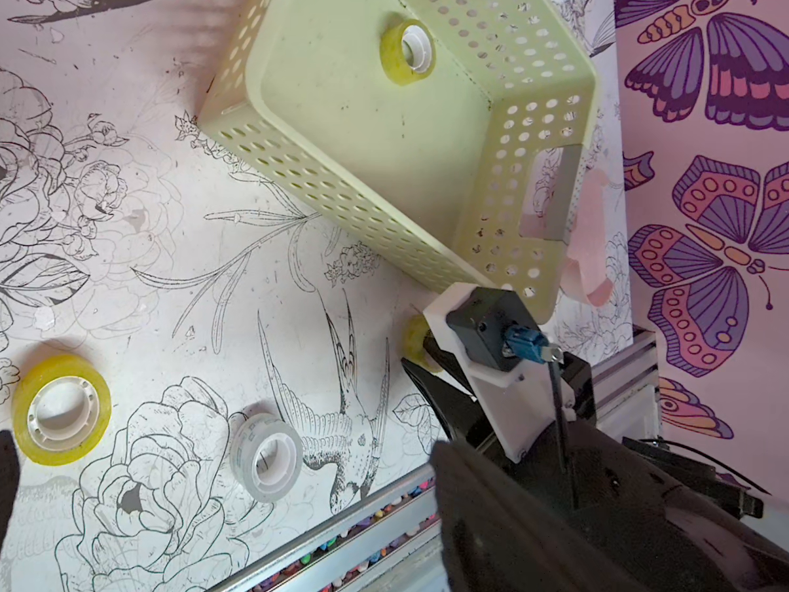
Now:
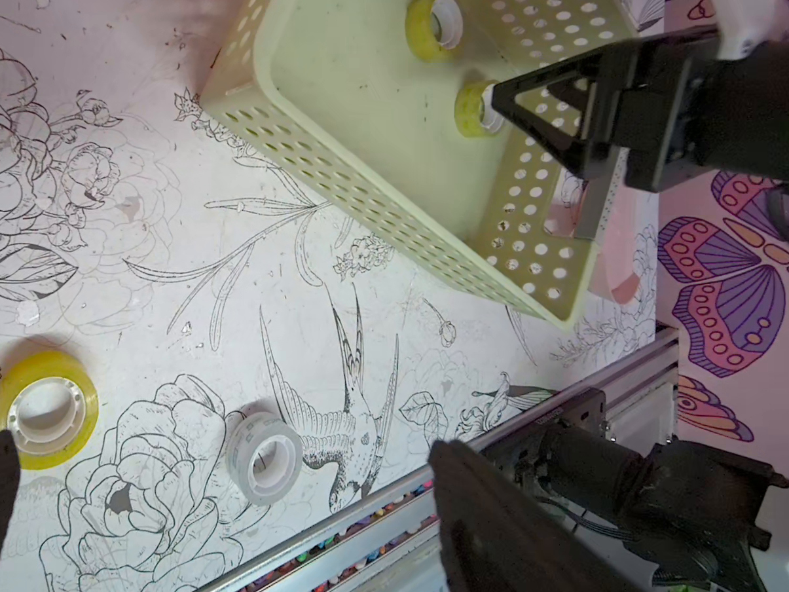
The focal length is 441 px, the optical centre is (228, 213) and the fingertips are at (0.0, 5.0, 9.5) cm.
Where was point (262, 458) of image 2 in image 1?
[265, 458]
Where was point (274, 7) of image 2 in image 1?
[261, 38]
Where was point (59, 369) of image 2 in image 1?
[74, 369]
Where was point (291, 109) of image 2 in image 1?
[281, 125]
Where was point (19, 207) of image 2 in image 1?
[36, 219]
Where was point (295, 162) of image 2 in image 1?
[285, 174]
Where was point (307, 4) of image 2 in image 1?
[291, 35]
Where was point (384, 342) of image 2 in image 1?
[375, 346]
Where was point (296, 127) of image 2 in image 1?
[286, 140]
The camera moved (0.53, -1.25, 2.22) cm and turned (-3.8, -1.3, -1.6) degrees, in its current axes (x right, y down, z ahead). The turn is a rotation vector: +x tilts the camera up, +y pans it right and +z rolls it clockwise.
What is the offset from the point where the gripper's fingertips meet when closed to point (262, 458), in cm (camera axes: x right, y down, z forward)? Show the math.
Match in image 1: (265, 458)
Lens distortion: small
Without the rotation = (265, 458) rotated by (3.8, 1.3, 1.6) degrees = (267, 422)
Disparity in y = 422 − 458 = -36 px
Pixels from centre = 422 − 213 = 209 px
Depth = (focal length × move down − pixels from centre × move ahead) / disparity = (441 × (-1.25) − 209 × 2.22) / (-36) = (-551.25 − 463.98) / (-36) = -1015.23 / (-36) = 28.2 cm
Right of the camera ≈ 2.2 cm
Down from the camera ≈ 14.6 cm
From the fingertips = (right, down, depth) − fingertips = (2.2, 14.6, 28.2) − (0.0, 5.0, 9.5) = (2.2, 9.6, 18.7) cm
Between the fingers? no
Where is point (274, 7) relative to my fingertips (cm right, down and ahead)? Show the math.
Match in image 1: (261, 38)
Lens distortion: small
Without the rotation = (261, 38) rotated by (3.8, 1.3, 1.6) degrees = (278, 4)
Disparity in x = 278 − 274 = 4 px, too small to triangulate
Depth ≈ 17.9 cm
Right of the camera ≈ 1.8 cm
Down from the camera ≈ -7.8 cm
From the fingertips = (right, down, depth) − fingertips = (1.8, -7.8, 17.9) − (0.0, 5.0, 9.5) = (1.8, -12.8, 8.4) cm
Between the fingers? no
